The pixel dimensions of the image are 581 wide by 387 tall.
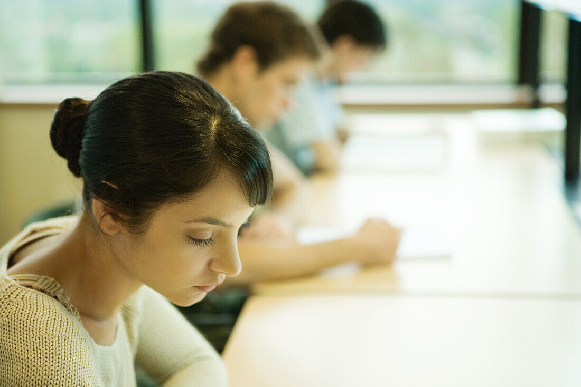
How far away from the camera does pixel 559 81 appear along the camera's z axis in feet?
11.4

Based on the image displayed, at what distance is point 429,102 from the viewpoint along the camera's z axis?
3498 millimetres

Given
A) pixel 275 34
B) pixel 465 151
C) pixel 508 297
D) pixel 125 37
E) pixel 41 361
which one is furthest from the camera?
pixel 125 37

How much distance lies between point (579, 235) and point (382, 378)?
86 cm

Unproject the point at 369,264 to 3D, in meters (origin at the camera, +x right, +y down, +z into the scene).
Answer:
(0.17, 0.15, 1.39)

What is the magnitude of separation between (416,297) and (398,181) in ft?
3.15

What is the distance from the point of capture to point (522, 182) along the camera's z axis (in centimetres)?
208

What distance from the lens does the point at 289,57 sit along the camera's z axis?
1.72 m

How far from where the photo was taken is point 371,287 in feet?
4.17

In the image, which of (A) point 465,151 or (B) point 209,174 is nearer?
(B) point 209,174

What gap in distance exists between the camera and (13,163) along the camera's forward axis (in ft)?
11.2

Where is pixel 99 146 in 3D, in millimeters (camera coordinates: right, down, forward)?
(-211, -52, 717)

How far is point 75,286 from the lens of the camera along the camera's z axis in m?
0.78

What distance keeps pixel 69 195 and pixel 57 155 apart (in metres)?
2.54

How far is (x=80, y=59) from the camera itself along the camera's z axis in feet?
11.9

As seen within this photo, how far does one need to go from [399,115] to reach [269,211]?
1.88m

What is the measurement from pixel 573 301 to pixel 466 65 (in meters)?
2.58

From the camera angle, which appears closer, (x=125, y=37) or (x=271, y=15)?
(x=271, y=15)

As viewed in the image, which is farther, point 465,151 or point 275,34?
point 465,151

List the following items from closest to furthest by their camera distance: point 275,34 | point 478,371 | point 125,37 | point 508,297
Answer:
point 478,371 < point 508,297 < point 275,34 < point 125,37

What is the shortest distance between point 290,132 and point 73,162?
1588 millimetres

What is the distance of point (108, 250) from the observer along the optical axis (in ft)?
2.55

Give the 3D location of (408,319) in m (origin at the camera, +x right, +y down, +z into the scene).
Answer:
(0.20, 0.22, 1.12)
